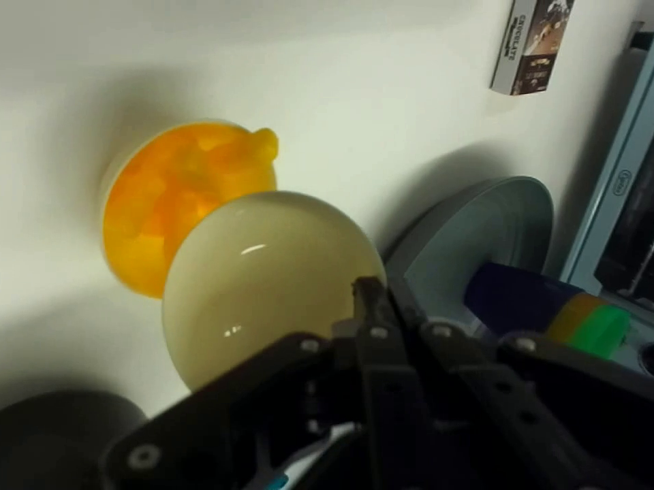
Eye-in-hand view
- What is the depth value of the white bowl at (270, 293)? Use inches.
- It's 6.8 in away.
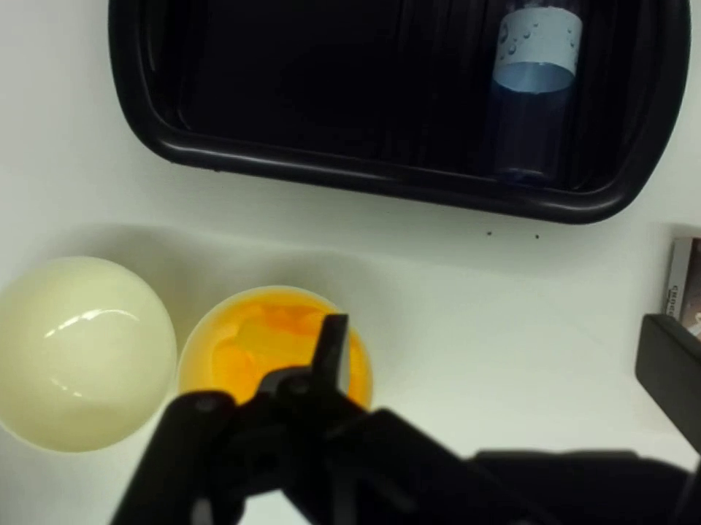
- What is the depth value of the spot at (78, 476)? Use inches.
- It's 10.7 in away.
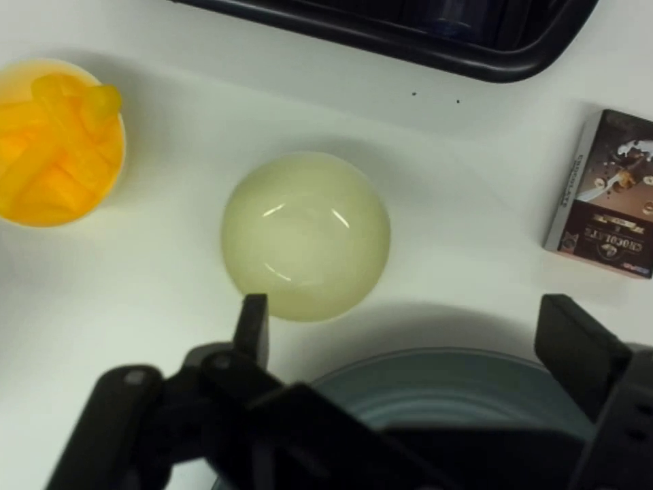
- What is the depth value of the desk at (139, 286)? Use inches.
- It's 11.0 in away.
